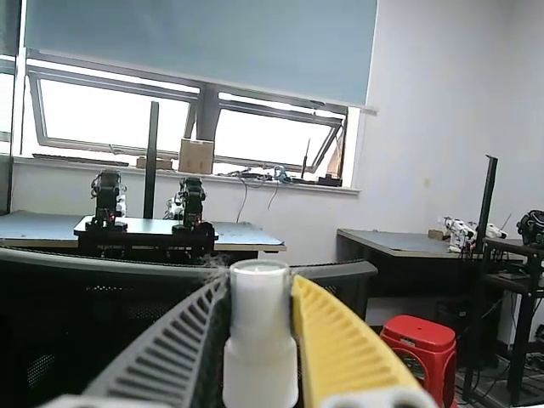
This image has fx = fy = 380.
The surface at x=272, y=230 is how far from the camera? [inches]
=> 89.6in
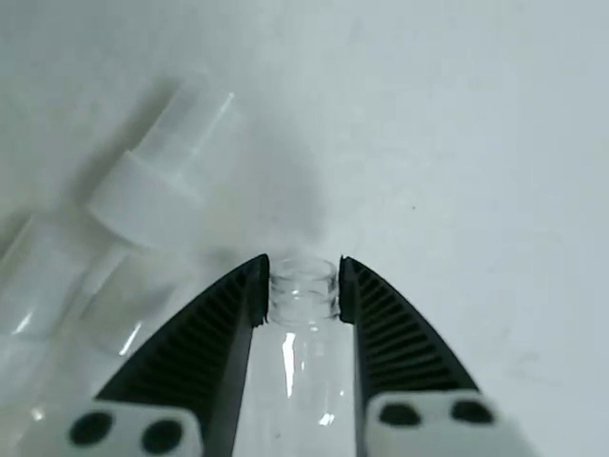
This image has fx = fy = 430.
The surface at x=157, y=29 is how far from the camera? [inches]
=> 5.1in
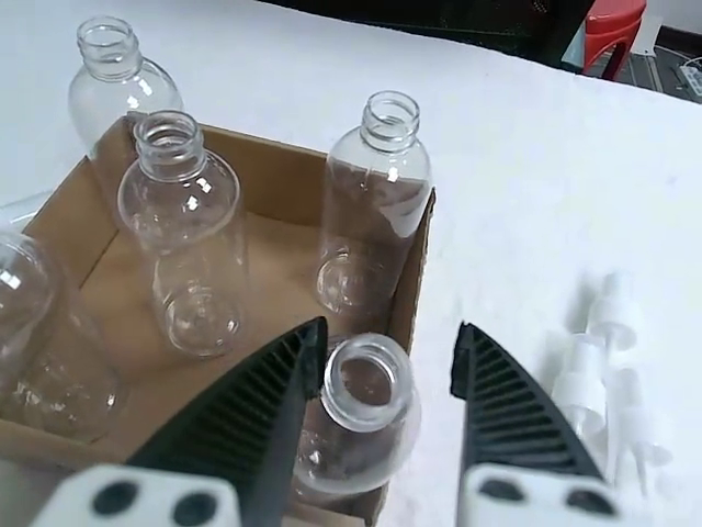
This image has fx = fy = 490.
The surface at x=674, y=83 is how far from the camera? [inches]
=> 73.7in
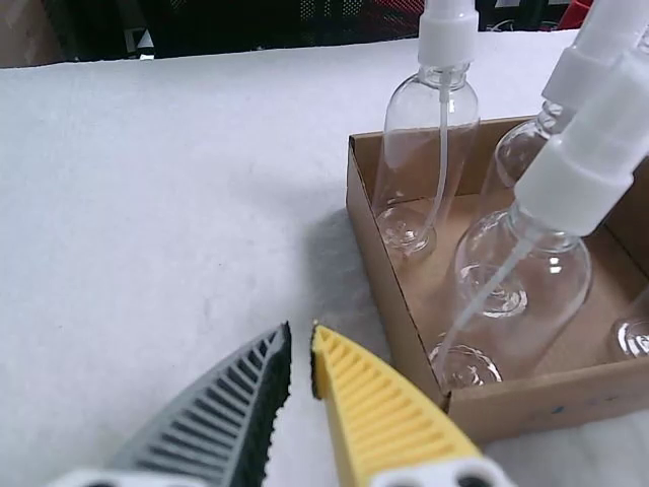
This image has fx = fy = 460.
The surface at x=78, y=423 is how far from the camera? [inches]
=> 8.3in
